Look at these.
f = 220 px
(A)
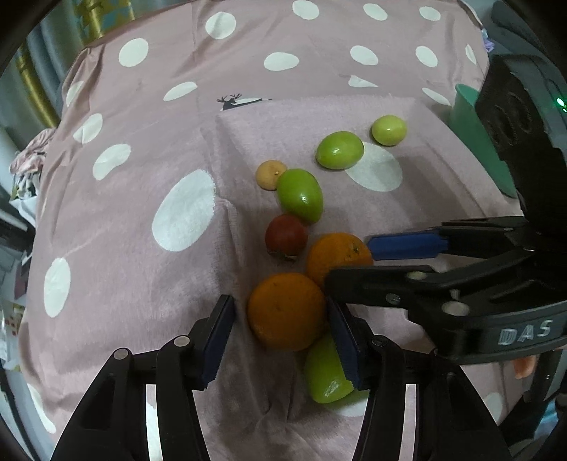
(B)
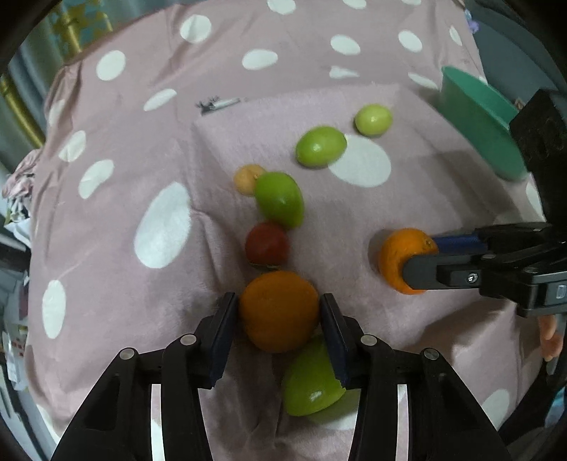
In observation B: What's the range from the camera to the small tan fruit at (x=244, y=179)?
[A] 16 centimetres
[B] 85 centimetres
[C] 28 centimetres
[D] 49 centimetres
[A] 16 centimetres
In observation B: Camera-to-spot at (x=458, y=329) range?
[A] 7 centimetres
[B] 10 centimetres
[B] 10 centimetres
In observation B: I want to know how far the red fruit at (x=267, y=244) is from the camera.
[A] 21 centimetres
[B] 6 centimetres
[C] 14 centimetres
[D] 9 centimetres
[C] 14 centimetres
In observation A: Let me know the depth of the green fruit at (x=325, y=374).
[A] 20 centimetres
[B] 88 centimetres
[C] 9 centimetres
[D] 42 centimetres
[C] 9 centimetres
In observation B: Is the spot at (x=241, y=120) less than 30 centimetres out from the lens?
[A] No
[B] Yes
[B] Yes
